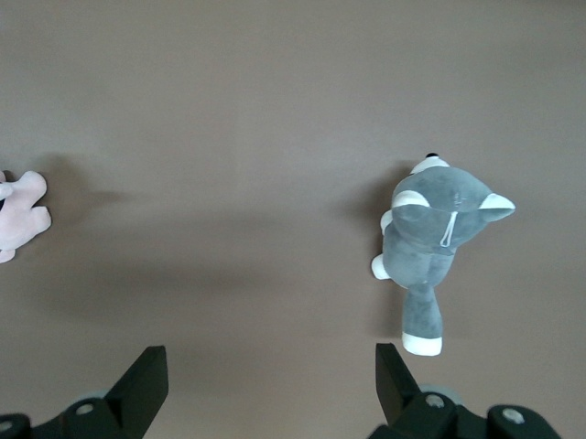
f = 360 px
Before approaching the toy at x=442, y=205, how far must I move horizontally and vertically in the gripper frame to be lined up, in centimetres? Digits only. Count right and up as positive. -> [+18.4, +4.9]
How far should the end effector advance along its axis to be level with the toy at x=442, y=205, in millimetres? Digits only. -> 251
